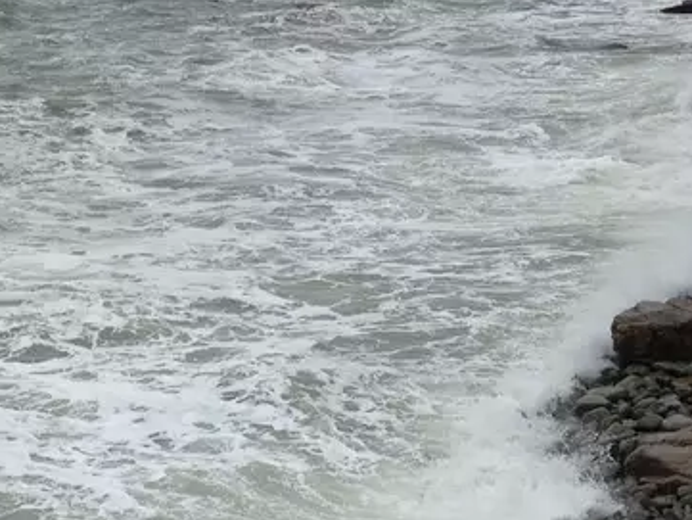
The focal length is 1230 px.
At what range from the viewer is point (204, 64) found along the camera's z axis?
31.7 metres

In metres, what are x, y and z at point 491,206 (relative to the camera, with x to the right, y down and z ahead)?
(2.07, -0.81, 18.42)

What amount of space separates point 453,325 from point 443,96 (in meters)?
14.4

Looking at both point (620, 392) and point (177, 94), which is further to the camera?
point (177, 94)

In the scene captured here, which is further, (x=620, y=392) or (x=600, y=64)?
(x=600, y=64)

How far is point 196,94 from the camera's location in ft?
89.8

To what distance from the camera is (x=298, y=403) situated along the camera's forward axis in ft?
38.7

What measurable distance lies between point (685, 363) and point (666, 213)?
5.35 metres

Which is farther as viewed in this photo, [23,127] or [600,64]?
[600,64]

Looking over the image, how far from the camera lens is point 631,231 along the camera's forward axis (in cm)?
1717

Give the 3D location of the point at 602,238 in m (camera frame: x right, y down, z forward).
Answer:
(3.30, -0.31, 16.87)

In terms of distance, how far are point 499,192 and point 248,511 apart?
1024cm

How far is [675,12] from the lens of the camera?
4166 centimetres

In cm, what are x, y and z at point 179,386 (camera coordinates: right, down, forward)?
(-165, 124, 1209)

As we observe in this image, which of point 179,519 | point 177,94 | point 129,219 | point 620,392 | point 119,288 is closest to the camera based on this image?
point 179,519

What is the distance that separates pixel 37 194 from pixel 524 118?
34.6 feet

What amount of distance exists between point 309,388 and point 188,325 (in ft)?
6.89

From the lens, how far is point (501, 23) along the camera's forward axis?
40144mm

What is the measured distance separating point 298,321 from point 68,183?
23.1ft

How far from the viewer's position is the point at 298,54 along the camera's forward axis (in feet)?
111

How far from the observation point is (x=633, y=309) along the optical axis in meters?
13.5

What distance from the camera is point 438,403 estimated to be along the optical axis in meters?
11.9

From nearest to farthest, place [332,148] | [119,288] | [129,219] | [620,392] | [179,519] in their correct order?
[179,519] < [620,392] < [119,288] < [129,219] < [332,148]
